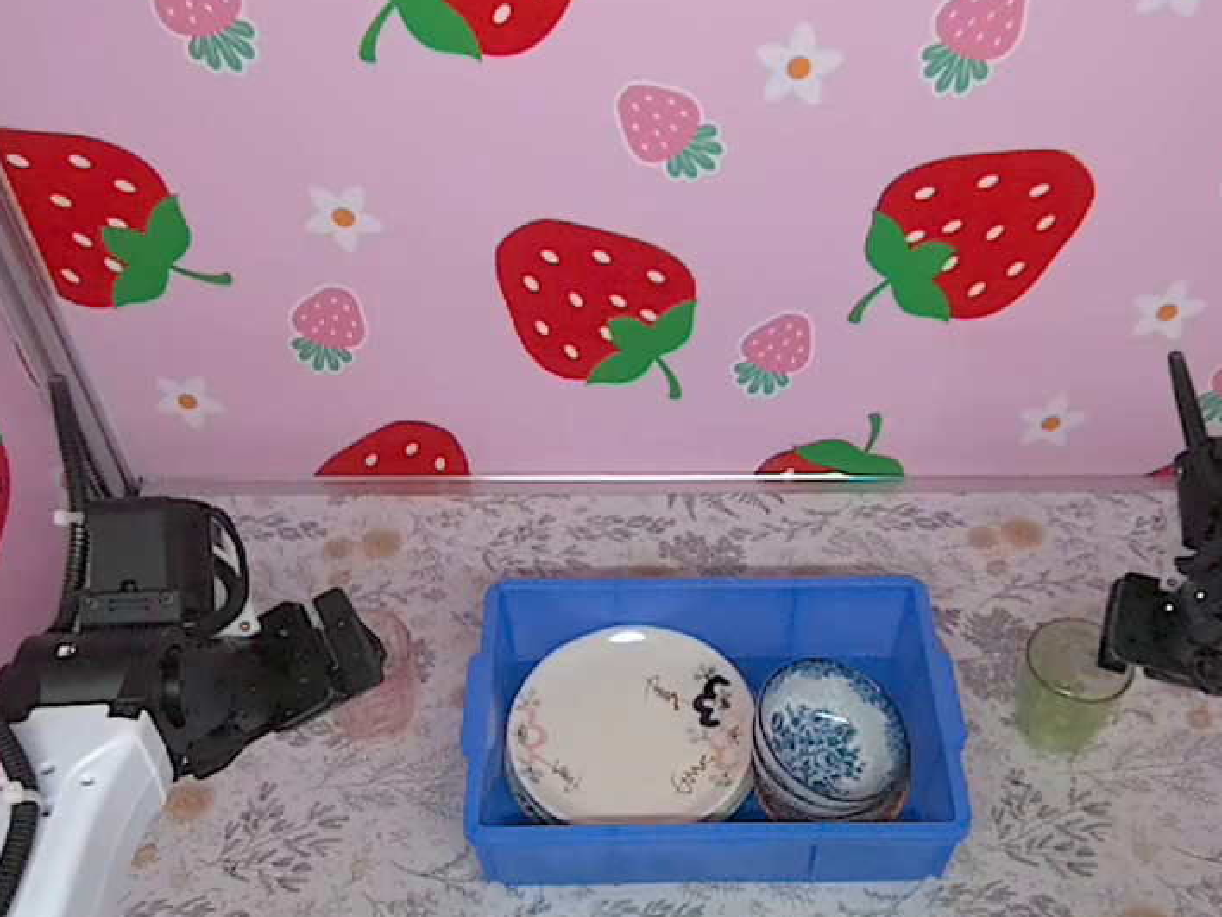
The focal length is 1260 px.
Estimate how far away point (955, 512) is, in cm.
122.8
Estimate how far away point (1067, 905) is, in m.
0.964
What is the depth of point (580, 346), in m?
1.165
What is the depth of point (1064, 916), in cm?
95.6
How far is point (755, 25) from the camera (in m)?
0.939
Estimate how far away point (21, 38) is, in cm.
93.6
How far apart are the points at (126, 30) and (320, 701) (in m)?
0.554
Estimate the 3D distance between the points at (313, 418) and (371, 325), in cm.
12.7
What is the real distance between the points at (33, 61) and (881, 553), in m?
0.811
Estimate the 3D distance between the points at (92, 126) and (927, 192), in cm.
66.6
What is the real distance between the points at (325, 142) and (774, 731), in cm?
58.6
